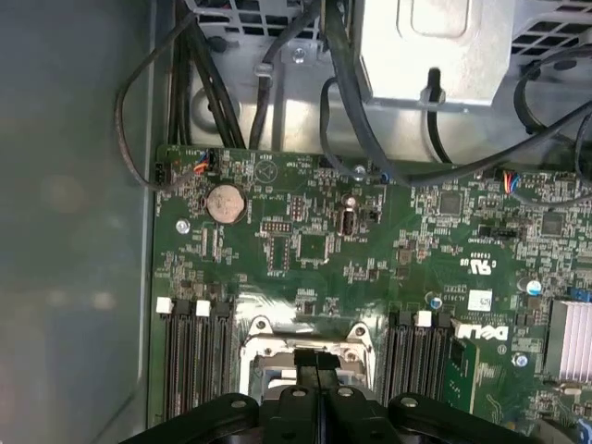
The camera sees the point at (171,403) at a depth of 209 millimeters.
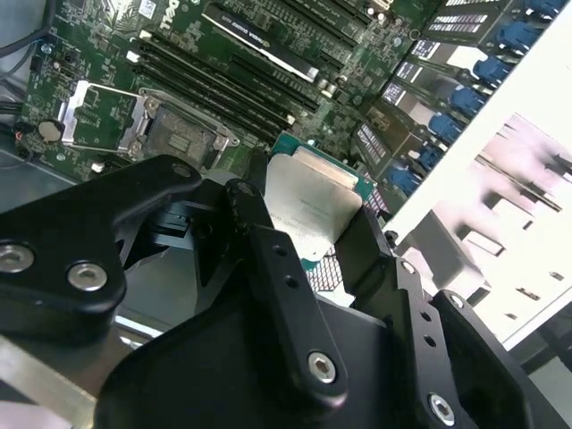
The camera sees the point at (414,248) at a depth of 379 millimeters.
